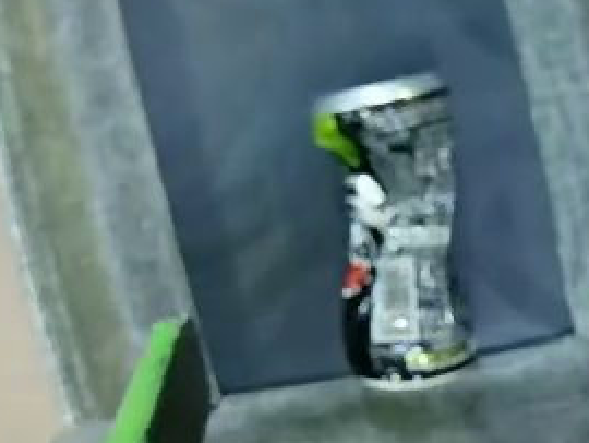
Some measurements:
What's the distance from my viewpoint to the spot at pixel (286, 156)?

32.8 cm

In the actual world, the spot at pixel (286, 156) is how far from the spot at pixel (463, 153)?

7.2 cm

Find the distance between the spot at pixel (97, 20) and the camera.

32.5 cm

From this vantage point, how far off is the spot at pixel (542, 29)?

30.1 cm

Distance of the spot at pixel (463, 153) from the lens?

31.8 cm

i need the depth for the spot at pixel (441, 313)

28.7 cm

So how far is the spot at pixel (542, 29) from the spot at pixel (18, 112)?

20.5 cm

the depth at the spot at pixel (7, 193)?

26.3 cm

